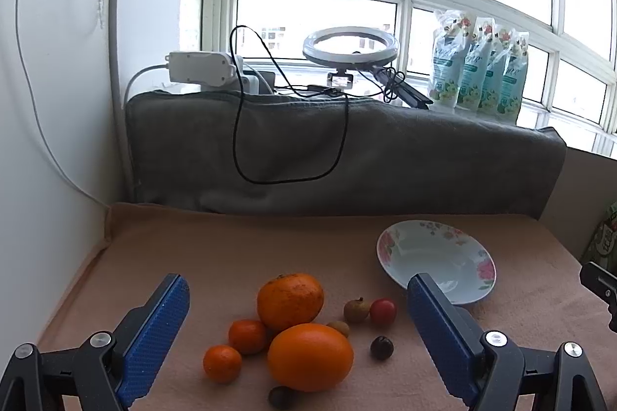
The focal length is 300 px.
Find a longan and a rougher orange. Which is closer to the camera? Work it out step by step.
Longan: at (356, 310), depth ~ 31.4 cm
Rougher orange: at (290, 300), depth ~ 27.6 cm
Compare the depths: 27.6 < 31.4
Answer: rougher orange
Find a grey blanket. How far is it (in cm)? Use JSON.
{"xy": [354, 157], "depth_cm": 43.8}
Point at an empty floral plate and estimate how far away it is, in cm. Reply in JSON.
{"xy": [436, 261], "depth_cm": 41.0}
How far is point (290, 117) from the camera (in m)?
0.408
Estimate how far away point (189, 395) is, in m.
0.223
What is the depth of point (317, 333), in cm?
24.1
